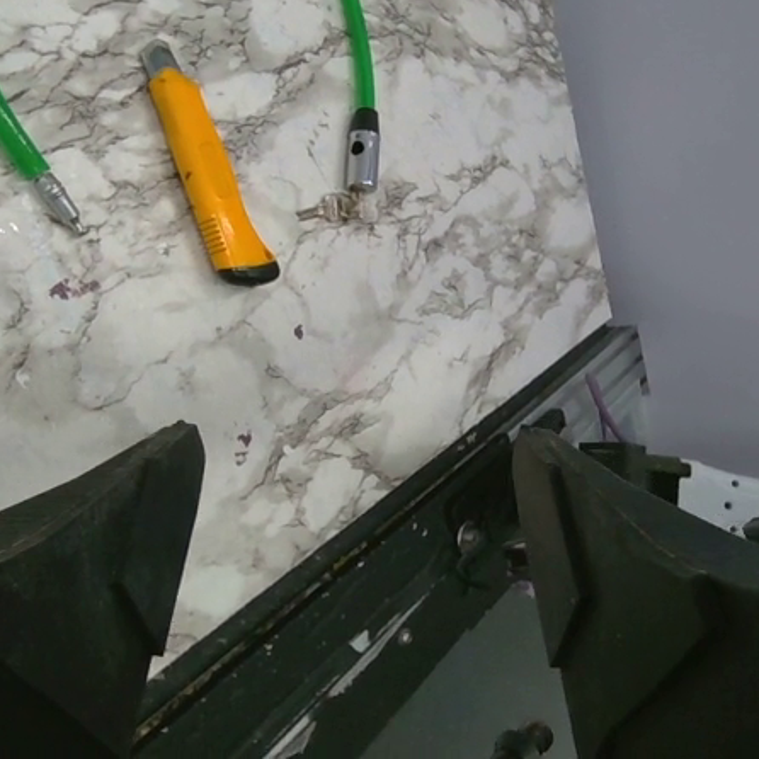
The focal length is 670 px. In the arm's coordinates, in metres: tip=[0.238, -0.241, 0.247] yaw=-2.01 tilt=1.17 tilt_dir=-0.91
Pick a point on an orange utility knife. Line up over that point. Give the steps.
Orange utility knife: at (242, 261)
Spot straight below the gripper: (4, 432)
Offset right in the image: about 0.112 m
Offset up in the image: about 0.096 m
Image right, in the arm's axes = (cos(yaw), sin(yaw)) = (cos(-2.01), sin(-2.01)) = (-0.425, -0.905)
Image up, in the arm's axes = (-sin(yaw), cos(yaw)) = (0.905, -0.425)
Move = offset right * image right + offset up * image up = 0.112 * (-0.425, -0.905) + 0.096 * (0.905, -0.425) = (0.039, -0.142) m
Goal = tip + move = (0.238, -0.241) + (0.039, -0.142) = (0.277, -0.383) m
Distance to move = sqrt(0.039^2 + (-0.142)^2) = 0.147 m
Lined up before the move (within 0.02 m)? 0.147 >= 0.02, so no
